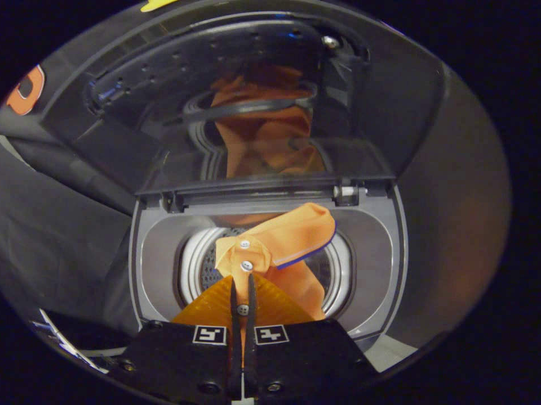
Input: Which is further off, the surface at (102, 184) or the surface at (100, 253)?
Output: the surface at (100, 253)
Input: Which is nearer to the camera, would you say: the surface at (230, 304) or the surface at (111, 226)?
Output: the surface at (230, 304)
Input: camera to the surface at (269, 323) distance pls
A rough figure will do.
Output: 76 millimeters
